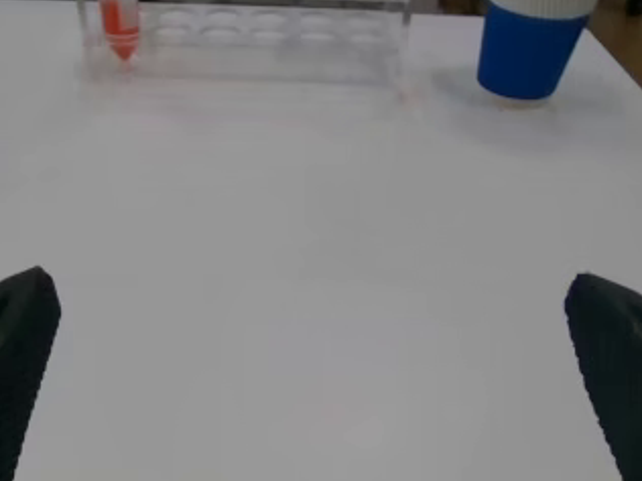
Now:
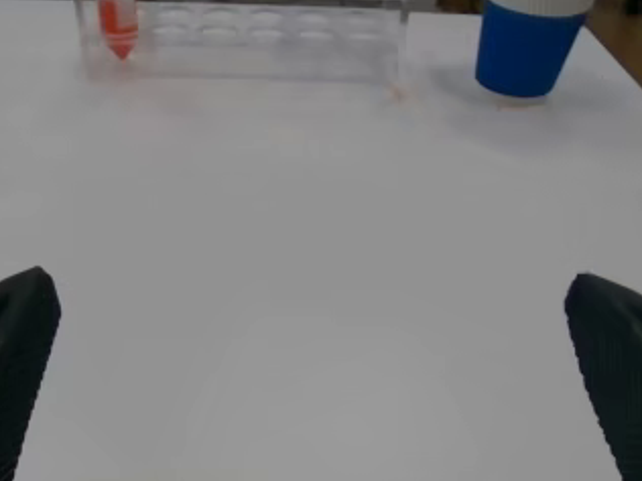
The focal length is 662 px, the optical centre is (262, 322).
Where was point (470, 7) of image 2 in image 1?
[471, 8]
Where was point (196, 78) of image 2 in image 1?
[197, 79]
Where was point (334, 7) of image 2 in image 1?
[336, 8]
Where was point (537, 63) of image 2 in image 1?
[538, 66]
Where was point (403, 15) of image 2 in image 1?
[405, 17]
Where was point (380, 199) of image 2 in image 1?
[382, 201]
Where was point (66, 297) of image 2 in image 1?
[65, 296]
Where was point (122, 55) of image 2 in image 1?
[125, 57]
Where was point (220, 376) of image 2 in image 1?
[222, 377]
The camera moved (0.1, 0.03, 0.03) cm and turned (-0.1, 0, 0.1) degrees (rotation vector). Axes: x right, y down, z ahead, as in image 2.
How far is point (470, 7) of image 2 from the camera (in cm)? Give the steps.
Same point in image 1: (471, 8)
Lens distortion: small
Without the rotation = (471, 8) rotated by (0.1, 0, -0.1) degrees = (471, 6)
Shift in x = 471 - 470 = 1 px, too small to triangulate
Estimated depth ≈ 270.4 cm
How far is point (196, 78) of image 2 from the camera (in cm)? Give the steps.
Same point in image 1: (197, 79)
Lens distortion: small
Without the rotation = (197, 79) rotated by (0.1, 0, -0.1) degrees = (197, 78)
Shift in x = 197 - 196 = 1 px, too small to triangulate
Estimated depth ≈ 50.9 cm
